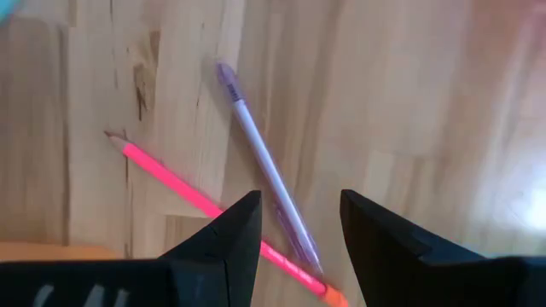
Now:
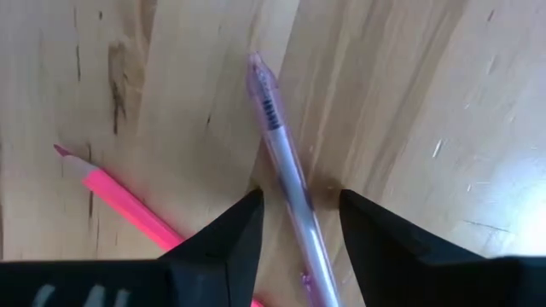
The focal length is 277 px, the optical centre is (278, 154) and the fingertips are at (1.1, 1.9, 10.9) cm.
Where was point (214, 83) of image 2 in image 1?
[198, 81]
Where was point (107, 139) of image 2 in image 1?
[135, 124]
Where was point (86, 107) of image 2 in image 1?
[122, 106]
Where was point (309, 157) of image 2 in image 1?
[262, 119]
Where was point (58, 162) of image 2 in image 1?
[106, 142]
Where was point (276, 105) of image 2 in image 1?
[237, 87]
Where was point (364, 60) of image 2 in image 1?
[286, 57]
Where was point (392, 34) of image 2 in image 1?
[299, 40]
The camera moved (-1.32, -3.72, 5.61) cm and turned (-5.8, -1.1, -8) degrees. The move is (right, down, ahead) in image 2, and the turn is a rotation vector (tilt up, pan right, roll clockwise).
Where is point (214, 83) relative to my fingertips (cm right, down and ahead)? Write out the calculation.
In image 1: (198, 81)
Lens distortion: small
Without the rotation = (198, 81) rotated by (5.8, 1.1, 8) degrees = (214, 40)
Disparity in y = 40 - 83 = -43 px
Pixels from centre = 40 - 154 = -114 px
Depth = (focal length * move down - pixels from centre * move ahead) / disparity = (277 * (-3.72) - (-114) * 5.61) / (-43) = (-1030.44 - (-639.54)) / (-43) = -390.9 / (-43) = 9.1 cm
Right of the camera = (x - centre x) * depth / focal length = (214 - 278) * 9.1 / 277 = -2.1 cm
Down from the camera = (y - centre y) * depth / focal length = (83 - 154) * 9.1 / 277 = -2.3 cm
From the fingertips = (right, down, depth) - fingertips = (-2.1, -2.3, 9.1) - (1.1, 1.9, 10.9) = (-3.2, -4.2, -1.8) cm
Between the fingers? no
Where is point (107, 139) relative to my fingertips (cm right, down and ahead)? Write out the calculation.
In image 1: (135, 124)
Lens distortion: small
Without the rotation = (135, 124) rotated by (5.8, 1.1, 8) degrees = (146, 76)
Disparity in y = 76 - 139 = -63 px
Pixels from centre = 76 - 154 = -78 px
Depth = (focal length * move down - pixels from centre * move ahead) / disparity = (277 * (-3.72) - (-78) * 5.61) / (-63) = (-1030.44 - (-437.58)) / (-63) = -592.86 / (-63) = 9.4 cm
Right of the camera = (x - centre x) * depth / focal length = (107 - 278) * 9.4 / 277 = -5.8 cm
Down from the camera = (y - centre y) * depth / focal length = (139 - 154) * 9.4 / 277 = -0.5 cm
From the fingertips = (right, down, depth) - fingertips = (-5.8, -0.5, 9.4) - (1.1, 1.9, 10.9) = (-6.9, -2.4, -1.5) cm
Between the fingers? no
